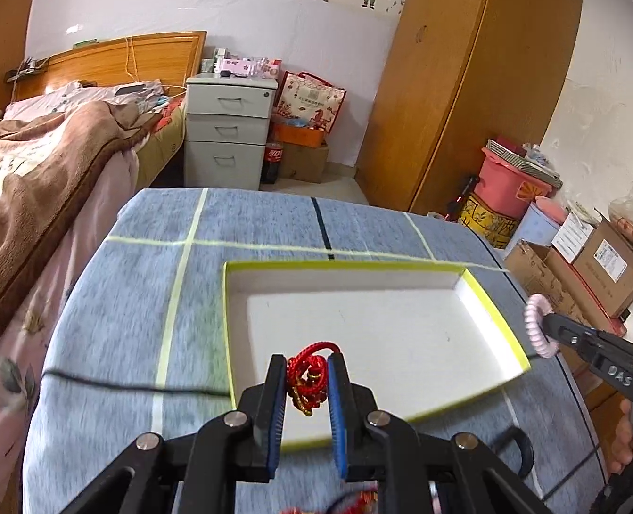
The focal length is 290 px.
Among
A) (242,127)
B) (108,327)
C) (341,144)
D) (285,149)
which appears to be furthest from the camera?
(341,144)

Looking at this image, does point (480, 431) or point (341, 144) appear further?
point (341, 144)

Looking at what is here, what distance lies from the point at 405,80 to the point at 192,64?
1.09m

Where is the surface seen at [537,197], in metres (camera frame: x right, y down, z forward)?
(0.881, -0.264, 0.898)

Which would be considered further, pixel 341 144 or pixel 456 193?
pixel 341 144

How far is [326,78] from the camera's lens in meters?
1.48

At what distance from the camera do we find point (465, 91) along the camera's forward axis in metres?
0.85

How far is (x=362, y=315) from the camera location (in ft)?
0.86

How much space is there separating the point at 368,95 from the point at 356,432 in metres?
1.86

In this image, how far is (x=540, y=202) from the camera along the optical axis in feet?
2.81

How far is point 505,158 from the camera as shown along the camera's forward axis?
884mm

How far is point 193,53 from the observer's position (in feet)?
3.83

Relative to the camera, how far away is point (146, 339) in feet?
0.61

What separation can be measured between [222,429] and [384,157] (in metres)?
1.52

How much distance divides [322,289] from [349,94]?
65.09 inches

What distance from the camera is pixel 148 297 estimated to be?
0.22 meters

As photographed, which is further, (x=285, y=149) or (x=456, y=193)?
(x=285, y=149)

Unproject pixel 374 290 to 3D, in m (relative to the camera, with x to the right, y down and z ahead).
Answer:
(0.059, 0.034, 0.293)

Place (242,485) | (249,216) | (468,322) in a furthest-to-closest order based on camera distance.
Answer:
(249,216) → (468,322) → (242,485)

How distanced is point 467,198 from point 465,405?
1096 millimetres

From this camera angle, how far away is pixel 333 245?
34.1cm

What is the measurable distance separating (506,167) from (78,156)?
1.31m

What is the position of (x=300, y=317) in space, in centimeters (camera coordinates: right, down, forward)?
(-1.3, 5.2, 24.4)
